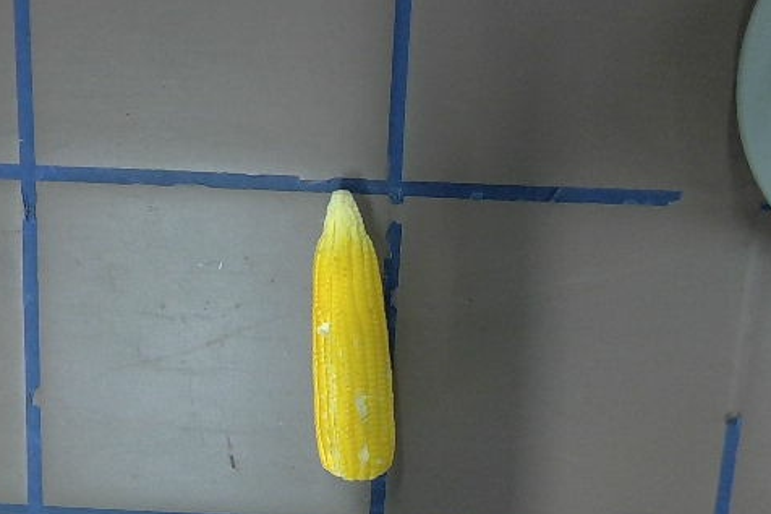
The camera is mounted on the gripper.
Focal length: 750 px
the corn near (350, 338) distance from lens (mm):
455
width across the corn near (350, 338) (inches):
1.8
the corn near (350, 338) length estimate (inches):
7.1
